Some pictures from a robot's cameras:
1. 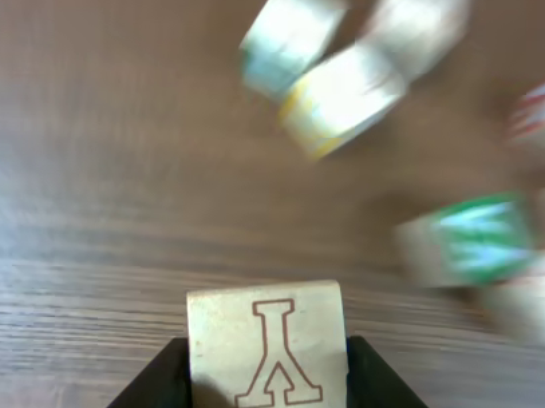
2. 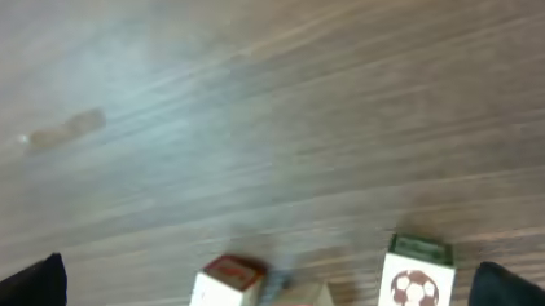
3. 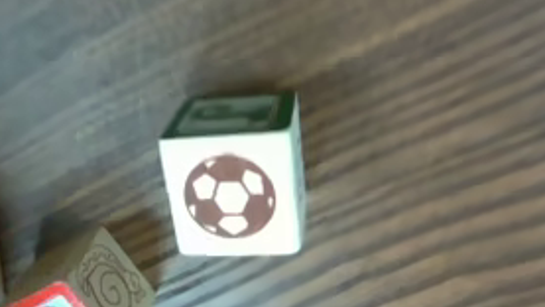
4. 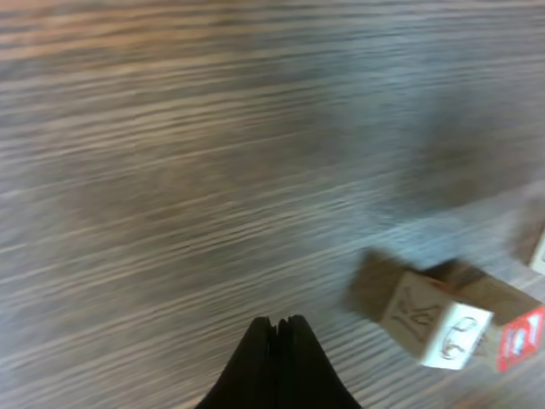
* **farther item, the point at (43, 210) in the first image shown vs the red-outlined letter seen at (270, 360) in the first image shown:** The point at (43, 210) in the first image shown
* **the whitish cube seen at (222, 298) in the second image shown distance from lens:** 23 cm
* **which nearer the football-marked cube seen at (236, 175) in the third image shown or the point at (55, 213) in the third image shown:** The football-marked cube seen at (236, 175) in the third image shown
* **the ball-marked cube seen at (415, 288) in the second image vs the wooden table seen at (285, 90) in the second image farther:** The wooden table
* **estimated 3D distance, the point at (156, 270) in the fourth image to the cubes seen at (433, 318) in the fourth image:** 11 cm
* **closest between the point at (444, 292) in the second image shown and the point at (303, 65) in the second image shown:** The point at (444, 292) in the second image shown
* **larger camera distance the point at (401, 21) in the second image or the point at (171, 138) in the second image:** The point at (171, 138) in the second image
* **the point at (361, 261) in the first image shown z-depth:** 20 cm
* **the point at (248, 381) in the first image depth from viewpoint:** 8 cm
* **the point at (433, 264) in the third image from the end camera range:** 19 cm
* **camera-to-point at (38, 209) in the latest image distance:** 10 cm
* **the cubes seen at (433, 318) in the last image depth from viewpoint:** 15 cm
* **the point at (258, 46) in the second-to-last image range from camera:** 16 cm
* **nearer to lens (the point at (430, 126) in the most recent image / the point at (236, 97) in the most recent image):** The point at (236, 97) in the most recent image
